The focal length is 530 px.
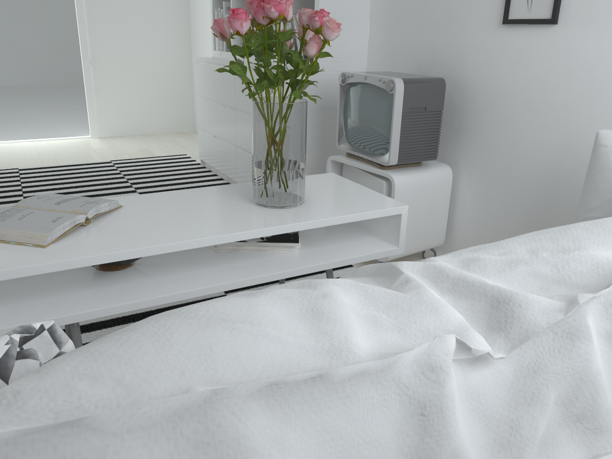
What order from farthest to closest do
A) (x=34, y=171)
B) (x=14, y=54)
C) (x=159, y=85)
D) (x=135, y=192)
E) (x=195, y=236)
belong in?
1. (x=14, y=54)
2. (x=159, y=85)
3. (x=34, y=171)
4. (x=135, y=192)
5. (x=195, y=236)

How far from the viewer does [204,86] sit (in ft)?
12.6

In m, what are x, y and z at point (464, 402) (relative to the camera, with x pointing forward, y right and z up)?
(0.30, 0.09, -0.10)

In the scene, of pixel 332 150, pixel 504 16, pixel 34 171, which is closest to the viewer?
pixel 504 16

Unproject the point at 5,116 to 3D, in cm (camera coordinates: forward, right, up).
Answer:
(626, -355, 134)

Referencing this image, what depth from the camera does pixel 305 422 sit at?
9.1 inches

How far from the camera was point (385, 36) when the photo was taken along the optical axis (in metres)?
2.67

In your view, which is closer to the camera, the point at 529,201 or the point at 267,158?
the point at 267,158

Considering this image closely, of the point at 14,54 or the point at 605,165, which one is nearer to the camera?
the point at 605,165

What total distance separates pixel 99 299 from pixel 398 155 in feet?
4.34

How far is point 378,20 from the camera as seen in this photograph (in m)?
2.70

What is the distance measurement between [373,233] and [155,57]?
13.8ft

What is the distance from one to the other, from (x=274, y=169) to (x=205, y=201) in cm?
25

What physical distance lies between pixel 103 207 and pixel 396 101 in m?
1.18

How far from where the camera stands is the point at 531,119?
199 cm

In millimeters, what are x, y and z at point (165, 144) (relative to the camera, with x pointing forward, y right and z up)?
(4956, -1311, 796)

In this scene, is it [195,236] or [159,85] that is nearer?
[195,236]

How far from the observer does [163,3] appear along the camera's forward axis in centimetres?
510

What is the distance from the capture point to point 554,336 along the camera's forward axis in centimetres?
32

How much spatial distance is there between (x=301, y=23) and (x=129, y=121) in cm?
418

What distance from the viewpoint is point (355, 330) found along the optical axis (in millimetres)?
279

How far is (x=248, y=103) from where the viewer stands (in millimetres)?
3201

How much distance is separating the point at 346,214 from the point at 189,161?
120 inches
